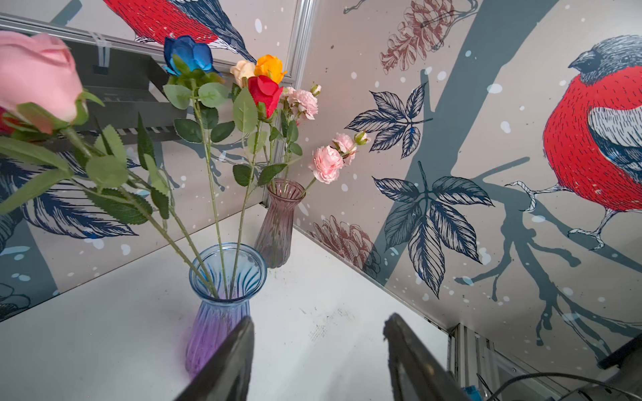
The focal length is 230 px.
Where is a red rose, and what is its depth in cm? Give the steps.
Location: (266, 91)
Opposite edges: (255, 103), (272, 80)
Size in the image = sqrt((272 - 255)**2 + (103 - 80)**2) = 29 px
True size ~ 4.1 cm
Distance = focal length * true size / size in the image = 230 * 4.1 / 29 = 32.5 cm
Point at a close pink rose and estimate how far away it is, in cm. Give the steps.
Location: (326, 164)
Opposite edges: (319, 180), (333, 147)
Size in the image = sqrt((333 - 319)**2 + (180 - 147)**2) = 36 px
True size ~ 7.1 cm
Distance = focal length * true size / size in the image = 230 * 7.1 / 36 = 45.4 cm
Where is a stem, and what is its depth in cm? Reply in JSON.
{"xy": [197, 106], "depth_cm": 31.2}
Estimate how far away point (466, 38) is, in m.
0.457
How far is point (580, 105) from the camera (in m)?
0.404
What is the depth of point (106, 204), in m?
0.221
